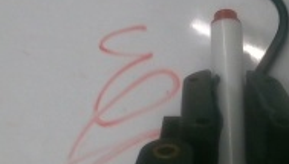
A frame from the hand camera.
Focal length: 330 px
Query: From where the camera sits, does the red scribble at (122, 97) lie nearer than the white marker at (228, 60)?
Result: no
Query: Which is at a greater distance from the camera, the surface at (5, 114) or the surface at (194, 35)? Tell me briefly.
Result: My answer is the surface at (5, 114).
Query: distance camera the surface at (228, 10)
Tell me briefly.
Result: It's about 126 millimetres away.
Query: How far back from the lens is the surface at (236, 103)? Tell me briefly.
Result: It's roughly 93 millimetres from the lens.
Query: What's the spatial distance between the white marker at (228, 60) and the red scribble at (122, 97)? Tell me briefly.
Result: Roughly 52 millimetres in a straight line.
